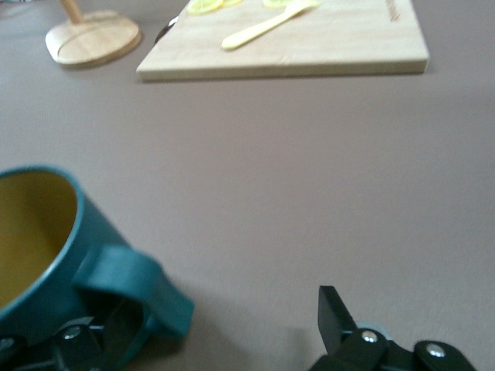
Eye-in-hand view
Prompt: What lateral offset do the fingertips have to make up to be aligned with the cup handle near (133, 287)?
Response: For the cup handle near (133, 287): 34 mm left.

